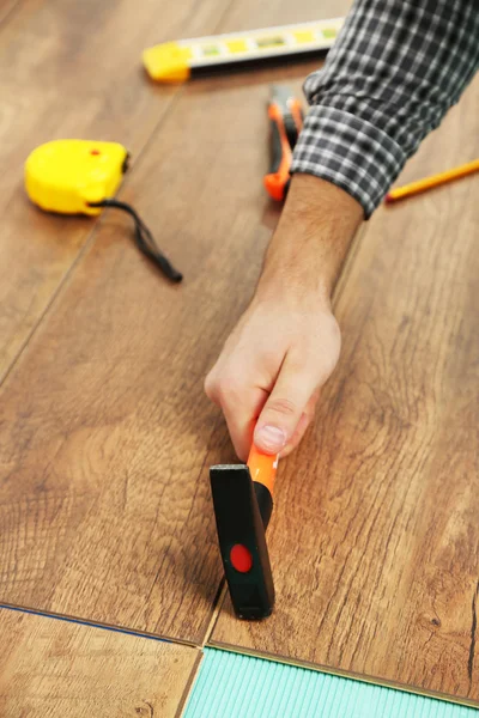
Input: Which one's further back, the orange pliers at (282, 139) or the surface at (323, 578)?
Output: orange pliers at (282, 139)
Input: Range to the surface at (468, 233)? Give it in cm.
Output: 117.0
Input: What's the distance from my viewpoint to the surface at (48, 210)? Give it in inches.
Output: 48.5
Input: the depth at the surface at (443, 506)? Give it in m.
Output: 0.964
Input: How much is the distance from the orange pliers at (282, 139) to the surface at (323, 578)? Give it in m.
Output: 0.525
